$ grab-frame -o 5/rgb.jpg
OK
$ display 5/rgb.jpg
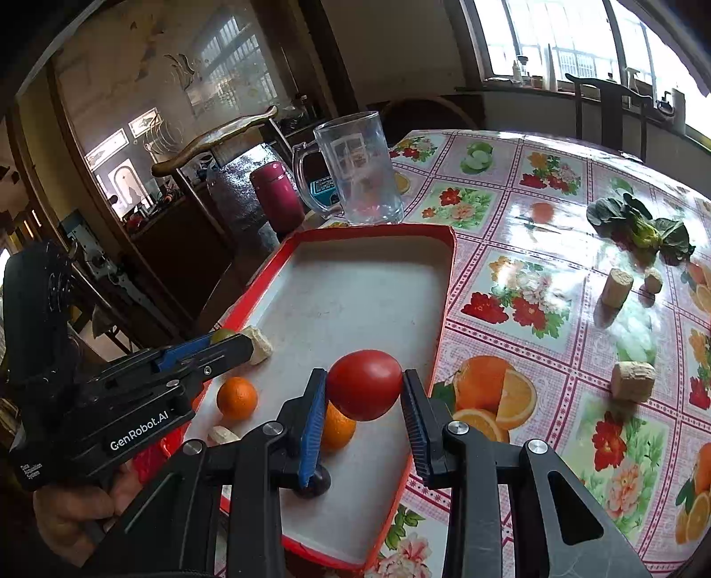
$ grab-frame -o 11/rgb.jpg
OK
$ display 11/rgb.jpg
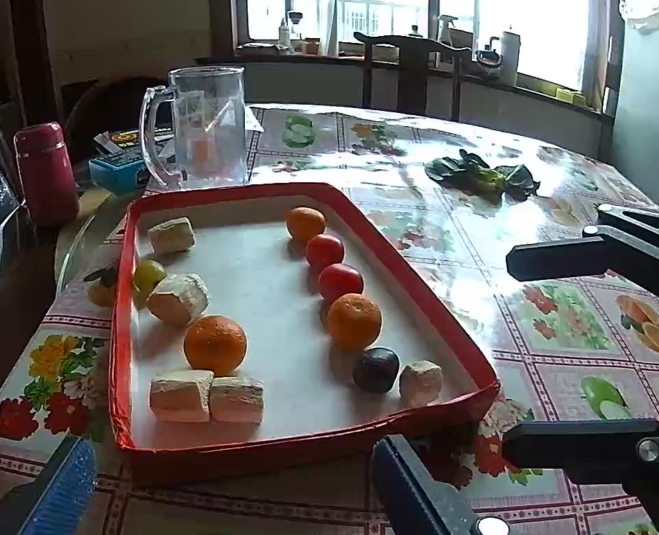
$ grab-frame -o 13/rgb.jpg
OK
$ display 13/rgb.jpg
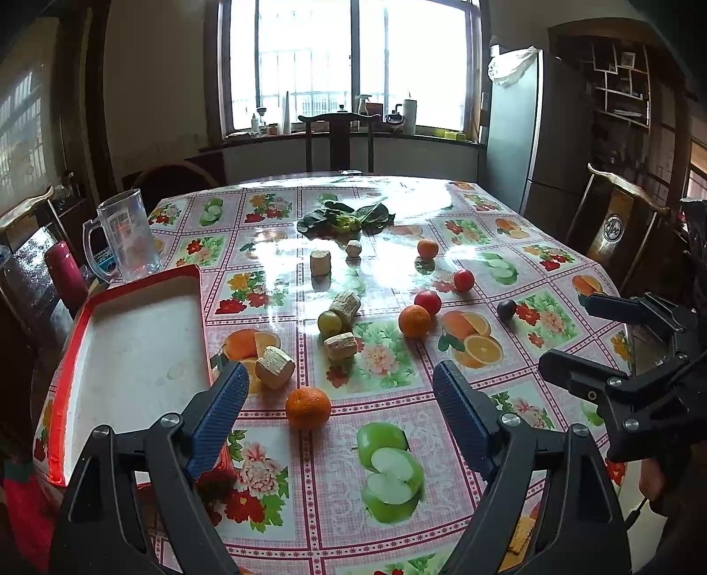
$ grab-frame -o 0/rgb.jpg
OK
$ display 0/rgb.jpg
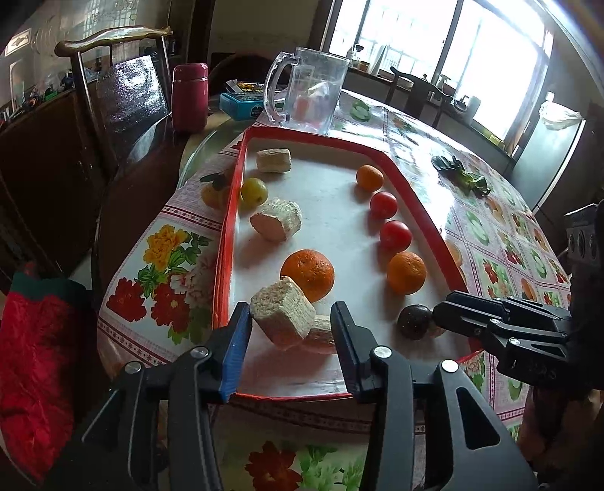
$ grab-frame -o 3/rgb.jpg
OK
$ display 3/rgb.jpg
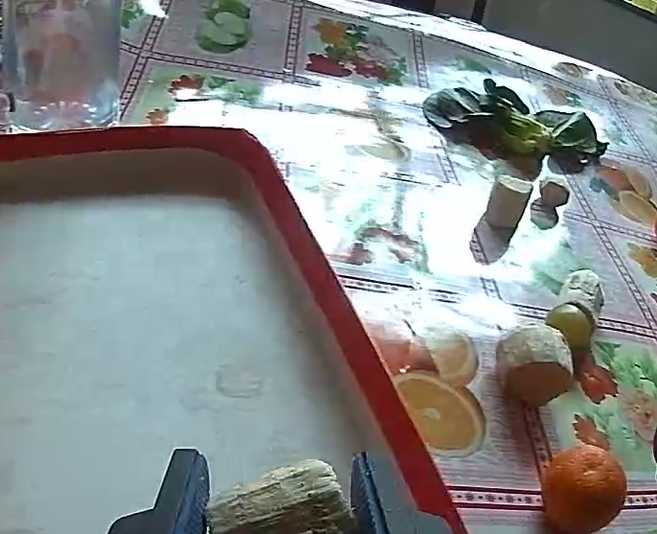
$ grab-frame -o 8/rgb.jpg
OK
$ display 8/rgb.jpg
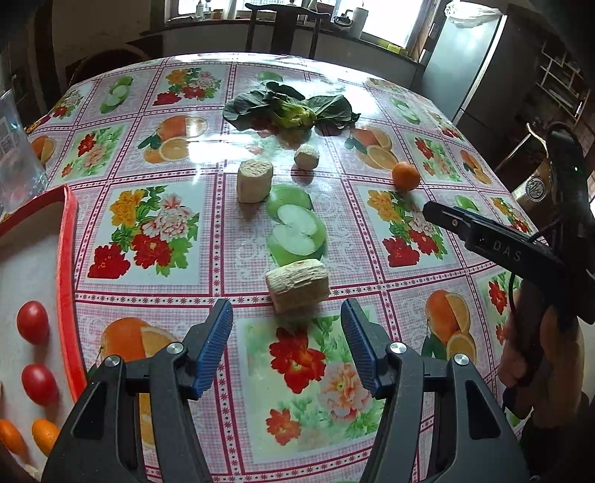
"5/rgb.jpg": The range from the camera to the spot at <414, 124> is 1.444 m.
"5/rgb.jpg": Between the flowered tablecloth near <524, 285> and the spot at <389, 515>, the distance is 0.221 m.
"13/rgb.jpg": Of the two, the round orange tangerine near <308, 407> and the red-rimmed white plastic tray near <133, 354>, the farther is the red-rimmed white plastic tray.
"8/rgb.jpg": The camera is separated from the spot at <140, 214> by 0.167 m.
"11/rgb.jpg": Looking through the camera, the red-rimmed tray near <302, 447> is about 0.180 m away.
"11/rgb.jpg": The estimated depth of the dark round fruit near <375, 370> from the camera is 0.234 m.
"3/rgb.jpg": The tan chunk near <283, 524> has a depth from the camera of 0.105 m.
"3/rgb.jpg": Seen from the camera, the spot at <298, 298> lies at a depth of 0.283 m.
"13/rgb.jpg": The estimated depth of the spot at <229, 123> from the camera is 1.446 m.
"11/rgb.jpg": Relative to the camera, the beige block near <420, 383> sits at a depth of 0.229 m.
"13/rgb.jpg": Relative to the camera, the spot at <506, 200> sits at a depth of 1.405 m.
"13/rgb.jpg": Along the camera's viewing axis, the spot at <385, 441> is 0.195 m out.
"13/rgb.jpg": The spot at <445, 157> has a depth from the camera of 1.583 m.
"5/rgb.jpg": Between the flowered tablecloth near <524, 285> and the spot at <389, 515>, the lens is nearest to the spot at <389, 515>.
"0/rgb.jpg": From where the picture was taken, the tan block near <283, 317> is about 0.107 m away.
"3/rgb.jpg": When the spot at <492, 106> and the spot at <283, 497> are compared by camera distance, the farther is the spot at <492, 106>.
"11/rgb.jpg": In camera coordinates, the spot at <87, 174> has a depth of 0.623 m.
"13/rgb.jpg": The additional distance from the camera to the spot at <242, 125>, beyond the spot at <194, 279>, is 1.152 m.
